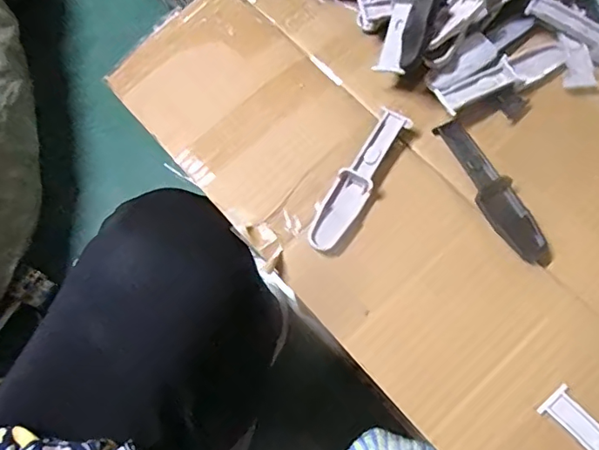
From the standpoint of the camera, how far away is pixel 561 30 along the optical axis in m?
0.358

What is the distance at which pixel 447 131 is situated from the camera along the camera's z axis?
34.8cm

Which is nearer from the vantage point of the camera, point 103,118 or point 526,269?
point 526,269

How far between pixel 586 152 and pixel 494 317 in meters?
0.131

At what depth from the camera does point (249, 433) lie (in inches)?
13.04

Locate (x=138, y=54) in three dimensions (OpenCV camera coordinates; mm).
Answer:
(-120, -127, 390)

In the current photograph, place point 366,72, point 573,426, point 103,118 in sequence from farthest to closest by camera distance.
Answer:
1. point 103,118
2. point 366,72
3. point 573,426

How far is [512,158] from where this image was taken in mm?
342

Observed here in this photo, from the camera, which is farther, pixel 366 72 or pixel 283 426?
pixel 366 72

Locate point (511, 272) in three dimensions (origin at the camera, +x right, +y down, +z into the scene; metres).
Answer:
(0.126, 0.028, 0.311)

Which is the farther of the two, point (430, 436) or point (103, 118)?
point (103, 118)

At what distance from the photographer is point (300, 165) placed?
1.121 ft

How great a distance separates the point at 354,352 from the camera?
0.309 meters

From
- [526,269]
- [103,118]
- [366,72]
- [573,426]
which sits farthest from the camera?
[103,118]

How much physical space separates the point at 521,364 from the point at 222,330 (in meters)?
0.180

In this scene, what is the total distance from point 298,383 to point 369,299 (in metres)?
0.075

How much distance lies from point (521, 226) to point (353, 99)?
0.137m

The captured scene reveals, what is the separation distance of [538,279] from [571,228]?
0.147 ft

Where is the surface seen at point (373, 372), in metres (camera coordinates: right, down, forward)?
(0.043, 0.086, 0.304)

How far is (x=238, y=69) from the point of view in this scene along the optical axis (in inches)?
14.59

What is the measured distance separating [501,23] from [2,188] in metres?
0.621

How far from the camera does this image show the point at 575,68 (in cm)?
35.2

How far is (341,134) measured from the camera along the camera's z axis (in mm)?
350
